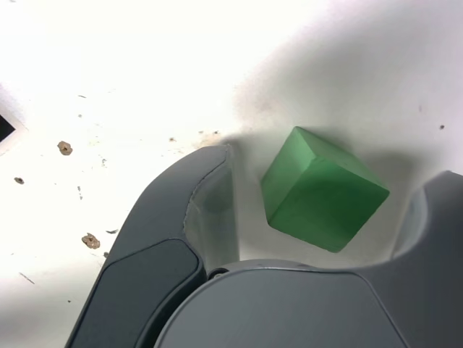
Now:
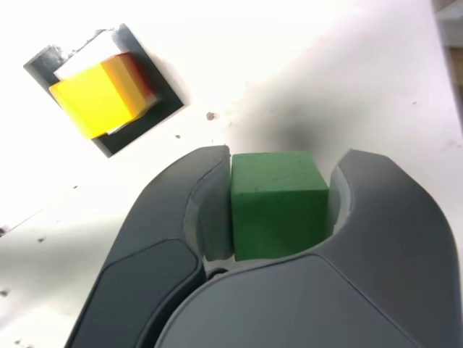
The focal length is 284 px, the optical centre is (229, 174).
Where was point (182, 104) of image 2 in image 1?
[13, 129]
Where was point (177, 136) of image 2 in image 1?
[18, 180]
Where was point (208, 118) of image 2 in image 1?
[62, 151]
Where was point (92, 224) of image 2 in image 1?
out of view
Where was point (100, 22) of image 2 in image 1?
out of view
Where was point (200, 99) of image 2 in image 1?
[39, 120]
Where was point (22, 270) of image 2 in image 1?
out of view
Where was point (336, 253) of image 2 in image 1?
on the gripper
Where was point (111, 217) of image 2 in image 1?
out of view
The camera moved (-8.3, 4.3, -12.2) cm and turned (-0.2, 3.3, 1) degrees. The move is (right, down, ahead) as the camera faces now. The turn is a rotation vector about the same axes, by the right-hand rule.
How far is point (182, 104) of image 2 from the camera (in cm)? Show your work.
In image 1: (13, 129)
Lens distortion: small
Corrected for the turn = (13, 129) rotated by (0.2, -3.3, -1) degrees = (-15, 130)
Shift in x = -15 - 182 = -197 px
Pixels from centre = -15 - 229 = -244 px
Depth = (focal length · move right - pixels from centre · move ahead) / shift = (284 · (-8.3) - (-244) · (-12.2)) / (-197) = (-2357.2 - 2976.8) / (-197) = -5334 / (-197) = 27.1 cm
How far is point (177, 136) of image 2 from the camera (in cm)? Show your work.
In image 1: (18, 180)
Lens distortion: small
Corrected for the turn = (18, 180) rotated by (0.2, -3.3, -1) degrees = (-8, 183)
Shift in x = -8 - 177 = -185 px
Pixels from centre = -8 - 229 = -237 px
Depth = (focal length · move right - pixels from centre · move ahead) / shift = (284 · (-8.3) - (-237) · (-12.2)) / (-185) = (-2357.2 - 2891.4) / (-185) = -5248.6 / (-185) = 28.4 cm
